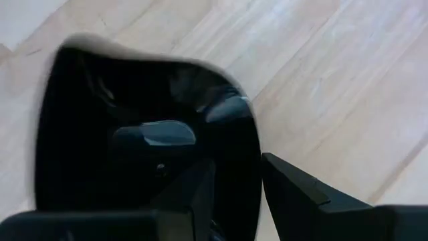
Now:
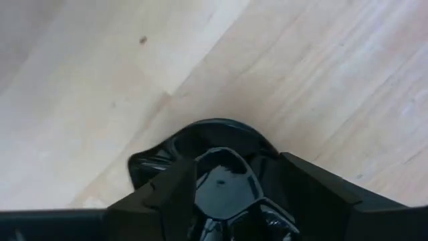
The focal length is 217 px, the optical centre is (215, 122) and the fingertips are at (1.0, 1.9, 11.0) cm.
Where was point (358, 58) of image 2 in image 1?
[266, 25]
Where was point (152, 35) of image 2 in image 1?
out of view
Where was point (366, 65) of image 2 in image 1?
[275, 34]
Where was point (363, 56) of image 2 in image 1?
[272, 23]
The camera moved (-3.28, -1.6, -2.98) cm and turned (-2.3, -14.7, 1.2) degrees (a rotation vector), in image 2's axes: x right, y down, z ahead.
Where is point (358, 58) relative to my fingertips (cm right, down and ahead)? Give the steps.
In image 1: (266, 25)
Lens distortion: small
Corrected for the turn = (266, 25) rotated by (2.3, 14.7, -1.2) degrees = (329, 2)
Parallax in y = 2 - 58 = -56 px
Pixels from centre = 2 - 122 = -120 px
Depth = (focal length * move down - pixels from centre * move ahead) / parallax = (217 * (-1.6) - (-120) * (-2.98)) / (-56) = (-347.2 - 357.6) / (-56) = -704.8 / (-56) = 12.6 cm
Right of the camera = (x - centre x) * depth / focal length = (358 - 215) * 12.6 / 217 = 8.3 cm
Down from the camera = (y - centre y) * depth / focal length = (58 - 122) * 12.6 / 217 = -3.7 cm
From the fingertips = (right, down, depth) - fingertips = (8.3, -3.7, 12.6) - (1.0, 1.9, 11.0) = (7.3, -5.6, 1.6) cm
Between the fingers? no
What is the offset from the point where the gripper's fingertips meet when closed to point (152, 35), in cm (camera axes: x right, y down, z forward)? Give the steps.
In image 1: out of view, so can't triangulate
Depth ≈ 13.4 cm
Right of the camera = (x - centre x) * depth / focal length = (152 - 215) * 13.4 / 217 = -3.9 cm
Down from the camera = (y - centre y) * depth / focal length = (35 - 122) * 13.4 / 217 = -5.4 cm
From the fingertips = (right, down, depth) - fingertips = (-3.9, -5.4, 13.4) - (1.0, 1.9, 11.0) = (-4.9, -7.3, 2.4) cm
Between the fingers? no
